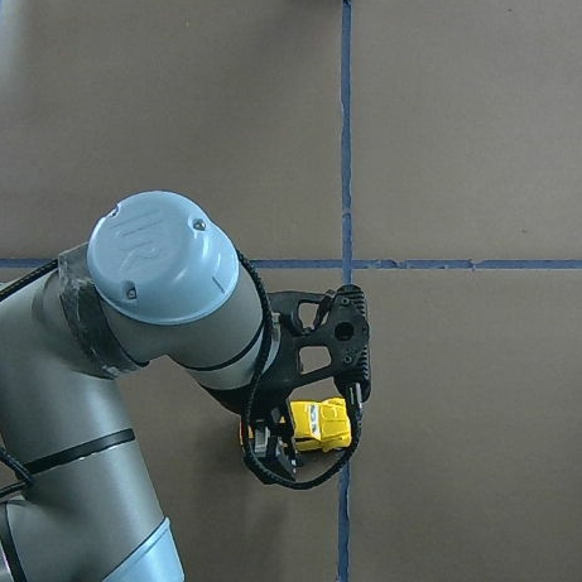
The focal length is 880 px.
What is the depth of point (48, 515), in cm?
52.1
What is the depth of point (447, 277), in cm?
89.4
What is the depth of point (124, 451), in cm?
54.1
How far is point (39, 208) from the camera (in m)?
0.919
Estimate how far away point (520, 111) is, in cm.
96.8
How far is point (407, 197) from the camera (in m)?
0.931
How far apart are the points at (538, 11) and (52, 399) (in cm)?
76.2
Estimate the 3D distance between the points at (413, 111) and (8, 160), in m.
0.437
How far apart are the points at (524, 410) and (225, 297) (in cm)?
40.6
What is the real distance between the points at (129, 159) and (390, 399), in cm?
38.3
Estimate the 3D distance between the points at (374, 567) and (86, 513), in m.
0.332
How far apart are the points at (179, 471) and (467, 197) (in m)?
0.408
